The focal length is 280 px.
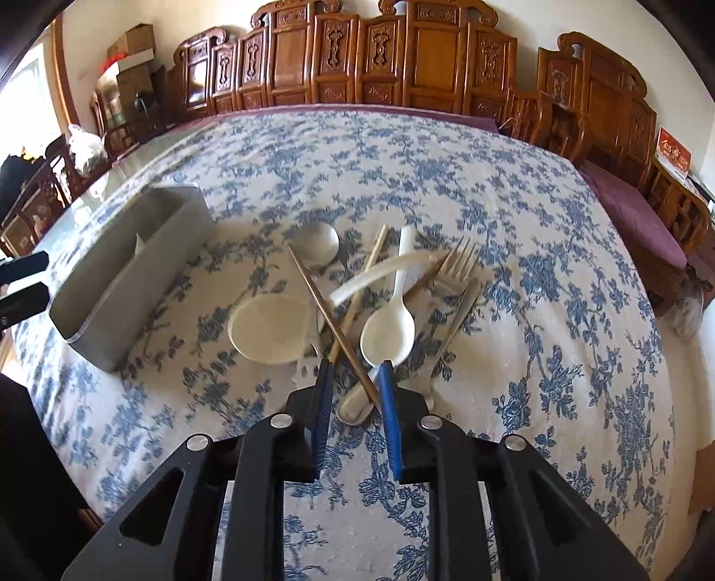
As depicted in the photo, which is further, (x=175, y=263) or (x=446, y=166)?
(x=446, y=166)

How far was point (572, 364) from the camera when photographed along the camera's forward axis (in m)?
0.163

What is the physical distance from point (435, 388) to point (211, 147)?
2.024 feet

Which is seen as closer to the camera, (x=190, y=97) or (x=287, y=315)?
(x=287, y=315)

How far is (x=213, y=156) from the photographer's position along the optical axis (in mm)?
431

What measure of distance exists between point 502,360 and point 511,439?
0.119m

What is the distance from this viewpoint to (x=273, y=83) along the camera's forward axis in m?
1.053

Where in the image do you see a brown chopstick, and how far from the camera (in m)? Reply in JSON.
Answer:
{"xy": [330, 322], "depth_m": 0.187}

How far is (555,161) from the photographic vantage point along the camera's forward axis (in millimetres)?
422

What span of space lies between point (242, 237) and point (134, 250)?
0.166 m

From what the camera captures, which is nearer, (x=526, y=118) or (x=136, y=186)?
(x=136, y=186)

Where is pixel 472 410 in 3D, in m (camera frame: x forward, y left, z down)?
(0.154, -0.074, 0.069)

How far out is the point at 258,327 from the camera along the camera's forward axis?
173 mm

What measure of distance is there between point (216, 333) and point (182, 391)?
5.3 cm

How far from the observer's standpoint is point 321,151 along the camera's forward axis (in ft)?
1.275

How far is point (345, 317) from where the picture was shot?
0.650ft

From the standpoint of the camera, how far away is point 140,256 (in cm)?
18.1

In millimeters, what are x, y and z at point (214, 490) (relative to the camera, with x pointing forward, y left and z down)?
(54, 38, 51)
